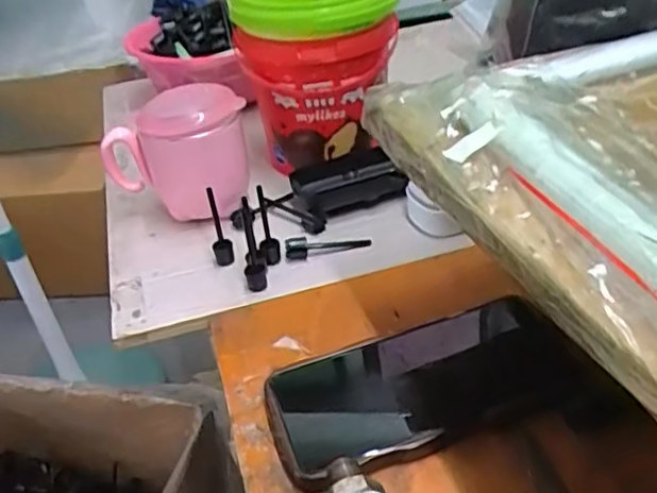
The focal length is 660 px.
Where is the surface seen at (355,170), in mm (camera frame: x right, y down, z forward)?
(23, -64, 558)

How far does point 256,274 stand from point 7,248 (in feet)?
2.728

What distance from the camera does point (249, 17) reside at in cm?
53.1

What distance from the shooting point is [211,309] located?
45.0cm

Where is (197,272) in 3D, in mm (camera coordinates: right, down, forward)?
(-97, 19, 490)

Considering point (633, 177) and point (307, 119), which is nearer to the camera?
point (633, 177)

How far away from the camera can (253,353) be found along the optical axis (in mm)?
412

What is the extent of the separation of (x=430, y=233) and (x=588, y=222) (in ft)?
0.909

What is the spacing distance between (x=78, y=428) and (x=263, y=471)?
580 millimetres

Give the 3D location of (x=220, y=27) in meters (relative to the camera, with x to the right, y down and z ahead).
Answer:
(-0.109, -0.222, 0.671)

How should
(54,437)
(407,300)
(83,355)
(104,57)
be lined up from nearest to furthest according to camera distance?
1. (407,300)
2. (54,437)
3. (104,57)
4. (83,355)

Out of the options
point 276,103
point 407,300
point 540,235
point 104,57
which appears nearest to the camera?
point 540,235

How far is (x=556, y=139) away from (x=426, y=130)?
6.5 centimetres

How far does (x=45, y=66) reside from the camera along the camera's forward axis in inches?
54.90

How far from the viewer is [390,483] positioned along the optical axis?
328mm

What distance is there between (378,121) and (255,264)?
0.531 feet

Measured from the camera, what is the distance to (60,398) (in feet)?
2.610

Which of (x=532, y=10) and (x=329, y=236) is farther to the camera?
(x=329, y=236)

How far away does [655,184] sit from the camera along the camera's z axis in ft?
0.816

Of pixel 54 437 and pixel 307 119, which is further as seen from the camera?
pixel 54 437

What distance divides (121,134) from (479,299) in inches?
11.84

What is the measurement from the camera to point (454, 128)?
0.998ft

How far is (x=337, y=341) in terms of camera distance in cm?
40.3
